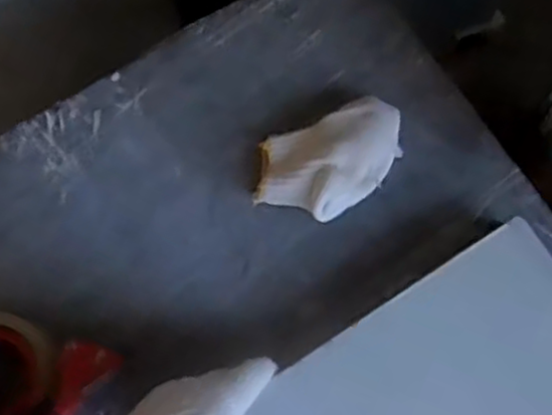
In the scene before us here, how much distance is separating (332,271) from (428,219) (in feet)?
0.293

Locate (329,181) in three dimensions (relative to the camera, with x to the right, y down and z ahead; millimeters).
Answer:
(40, -19, 556)

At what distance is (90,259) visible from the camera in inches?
22.85

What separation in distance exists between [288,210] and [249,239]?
38 mm

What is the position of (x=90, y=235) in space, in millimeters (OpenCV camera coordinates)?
(-146, 22, 585)

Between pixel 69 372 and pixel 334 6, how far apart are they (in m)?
0.361

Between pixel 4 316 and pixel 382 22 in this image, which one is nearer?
pixel 4 316

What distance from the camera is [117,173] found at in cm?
59.2

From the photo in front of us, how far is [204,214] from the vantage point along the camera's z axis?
0.587 metres

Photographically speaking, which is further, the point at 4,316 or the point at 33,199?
the point at 33,199

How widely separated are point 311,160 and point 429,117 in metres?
0.118

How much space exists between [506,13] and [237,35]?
676 mm

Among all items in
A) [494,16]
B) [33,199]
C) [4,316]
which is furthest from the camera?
[494,16]

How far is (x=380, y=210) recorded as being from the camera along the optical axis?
23.30 inches

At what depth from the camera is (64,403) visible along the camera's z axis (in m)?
0.500

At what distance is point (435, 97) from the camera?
0.627 m

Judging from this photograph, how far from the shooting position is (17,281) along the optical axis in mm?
572

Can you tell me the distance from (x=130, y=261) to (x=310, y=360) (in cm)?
16.0

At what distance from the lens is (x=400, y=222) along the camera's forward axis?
23.38 inches

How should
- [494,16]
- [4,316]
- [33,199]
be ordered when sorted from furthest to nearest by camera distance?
[494,16]
[33,199]
[4,316]

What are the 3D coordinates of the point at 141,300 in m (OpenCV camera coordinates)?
(-0.103, 0.071, 0.576)

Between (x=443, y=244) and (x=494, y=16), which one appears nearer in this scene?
(x=443, y=244)

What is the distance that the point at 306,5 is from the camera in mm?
629
